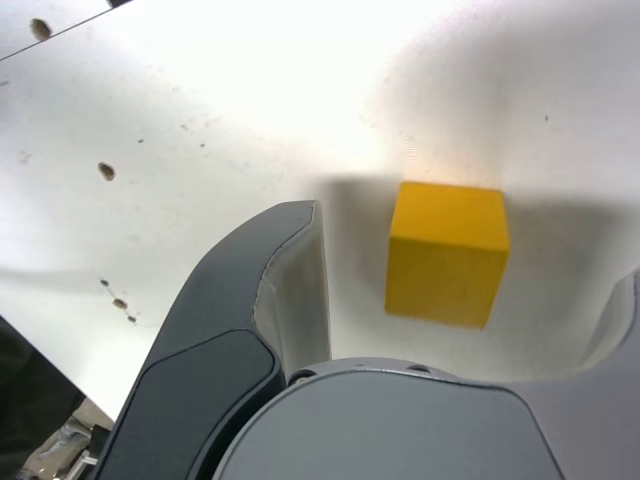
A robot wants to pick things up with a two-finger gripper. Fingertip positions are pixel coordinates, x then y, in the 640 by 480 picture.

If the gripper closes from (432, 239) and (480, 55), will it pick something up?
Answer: No

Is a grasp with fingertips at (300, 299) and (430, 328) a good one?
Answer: No

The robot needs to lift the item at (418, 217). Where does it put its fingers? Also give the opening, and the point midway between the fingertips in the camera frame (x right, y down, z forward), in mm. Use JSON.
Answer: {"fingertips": [[368, 229], [520, 246]], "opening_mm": 62, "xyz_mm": [53, -1, 165]}

